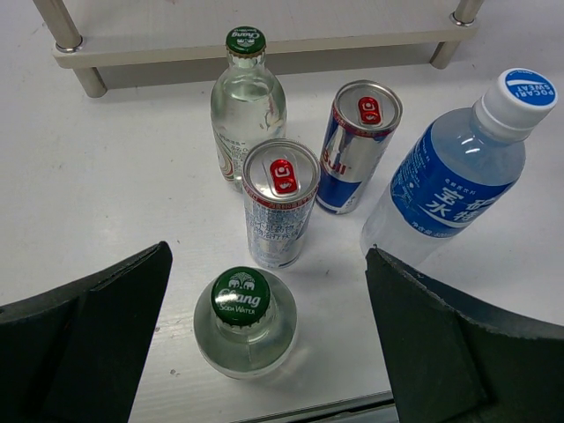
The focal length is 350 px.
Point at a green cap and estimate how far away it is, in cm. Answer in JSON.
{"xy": [240, 291], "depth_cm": 15.3}
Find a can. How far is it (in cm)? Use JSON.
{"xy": [365, 116], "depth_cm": 25.4}
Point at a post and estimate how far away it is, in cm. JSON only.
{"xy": [463, 17], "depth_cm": 41.0}
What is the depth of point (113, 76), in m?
0.44
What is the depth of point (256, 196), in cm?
22.1
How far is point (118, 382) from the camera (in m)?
0.10
